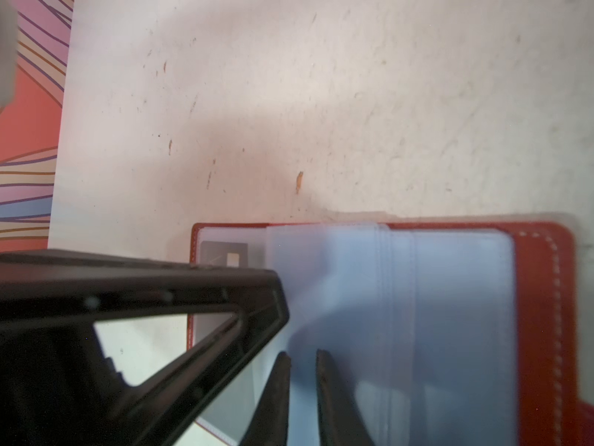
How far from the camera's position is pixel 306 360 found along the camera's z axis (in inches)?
3.88

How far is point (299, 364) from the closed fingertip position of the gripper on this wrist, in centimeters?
0.6

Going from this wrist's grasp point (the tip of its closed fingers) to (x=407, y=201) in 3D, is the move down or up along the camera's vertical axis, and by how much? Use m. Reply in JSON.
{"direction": "up", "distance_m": 0.057}

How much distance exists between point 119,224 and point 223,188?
14.5 cm

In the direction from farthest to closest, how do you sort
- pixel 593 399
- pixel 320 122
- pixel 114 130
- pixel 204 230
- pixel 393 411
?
1. pixel 114 130
2. pixel 204 230
3. pixel 320 122
4. pixel 393 411
5. pixel 593 399

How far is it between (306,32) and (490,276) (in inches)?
4.72

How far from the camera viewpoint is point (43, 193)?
406 mm

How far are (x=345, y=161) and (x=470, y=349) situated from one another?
72 mm

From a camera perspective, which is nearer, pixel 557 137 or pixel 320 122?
pixel 557 137

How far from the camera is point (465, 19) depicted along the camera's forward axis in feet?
0.263

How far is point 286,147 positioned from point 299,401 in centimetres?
10.3

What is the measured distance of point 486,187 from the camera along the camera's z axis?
0.246ft

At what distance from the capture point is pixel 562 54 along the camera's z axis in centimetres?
6.7

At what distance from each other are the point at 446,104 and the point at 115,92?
0.301m

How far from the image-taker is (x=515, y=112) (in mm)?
72

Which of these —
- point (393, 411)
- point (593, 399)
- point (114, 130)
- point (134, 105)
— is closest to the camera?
point (593, 399)

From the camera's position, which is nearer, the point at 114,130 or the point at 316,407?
the point at 316,407

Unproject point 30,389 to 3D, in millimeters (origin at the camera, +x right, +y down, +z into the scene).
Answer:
(-59, 35, 56)

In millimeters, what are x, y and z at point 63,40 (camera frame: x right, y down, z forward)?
(-374, -274, 403)

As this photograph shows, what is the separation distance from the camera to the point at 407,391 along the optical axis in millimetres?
78

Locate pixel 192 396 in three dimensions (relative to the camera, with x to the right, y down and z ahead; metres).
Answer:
(-0.029, 0.044, 0.069)

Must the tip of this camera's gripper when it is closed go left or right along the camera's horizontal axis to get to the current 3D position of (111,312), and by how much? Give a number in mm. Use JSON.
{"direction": "left", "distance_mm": 43}

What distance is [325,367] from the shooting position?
8.2 centimetres

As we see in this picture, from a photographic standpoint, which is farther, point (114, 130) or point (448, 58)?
point (114, 130)

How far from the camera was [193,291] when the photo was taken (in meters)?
0.068

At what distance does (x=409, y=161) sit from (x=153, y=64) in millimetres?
225

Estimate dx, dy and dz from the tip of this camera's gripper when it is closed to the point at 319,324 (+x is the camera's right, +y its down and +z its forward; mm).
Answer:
(8, -13, 2)
